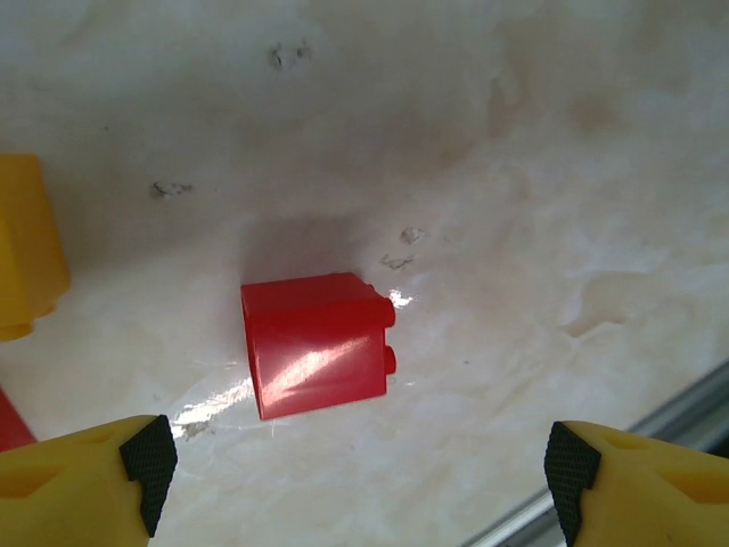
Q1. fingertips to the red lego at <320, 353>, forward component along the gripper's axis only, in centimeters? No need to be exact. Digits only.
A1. 3

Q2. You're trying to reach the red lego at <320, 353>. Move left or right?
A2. left

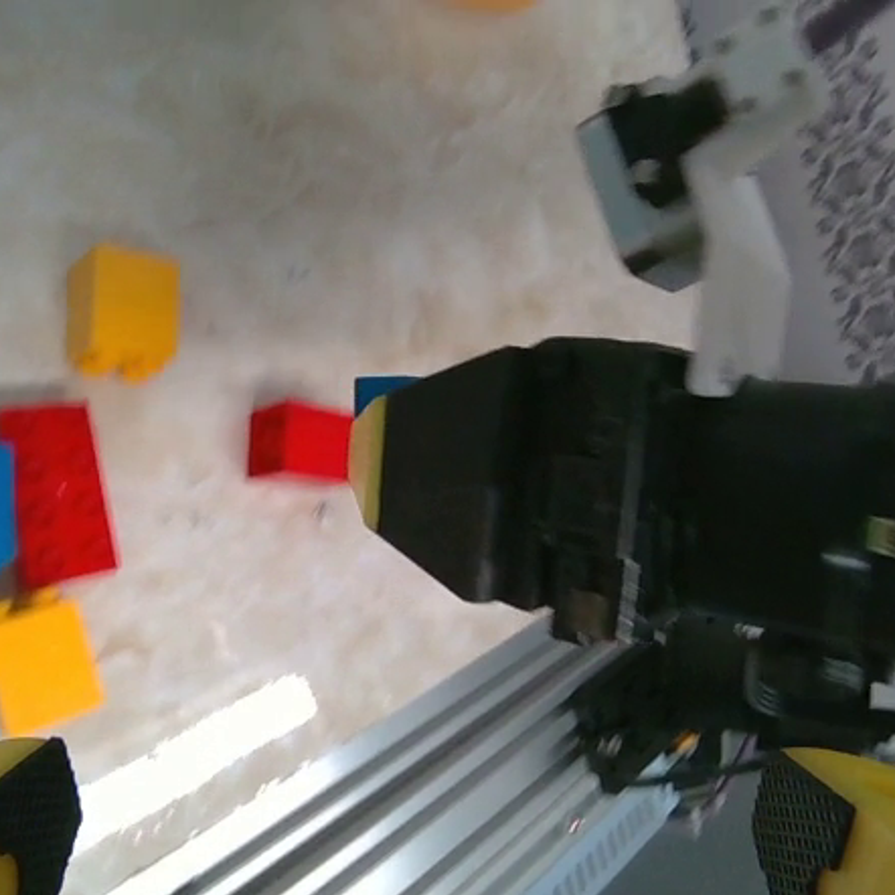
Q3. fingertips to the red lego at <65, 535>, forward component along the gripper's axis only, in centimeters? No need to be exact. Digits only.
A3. 17

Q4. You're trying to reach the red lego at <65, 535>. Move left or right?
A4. left

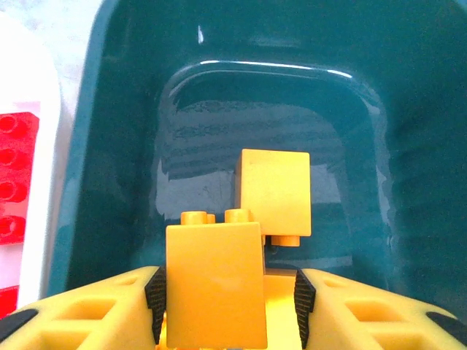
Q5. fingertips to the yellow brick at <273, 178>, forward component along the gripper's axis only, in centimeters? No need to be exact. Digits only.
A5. 5

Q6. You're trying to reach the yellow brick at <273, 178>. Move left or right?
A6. right

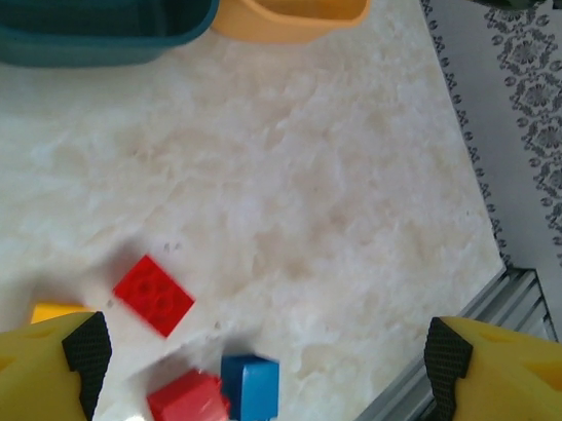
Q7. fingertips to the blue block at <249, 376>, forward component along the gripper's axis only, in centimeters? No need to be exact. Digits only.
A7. 12

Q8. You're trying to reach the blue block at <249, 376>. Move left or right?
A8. left

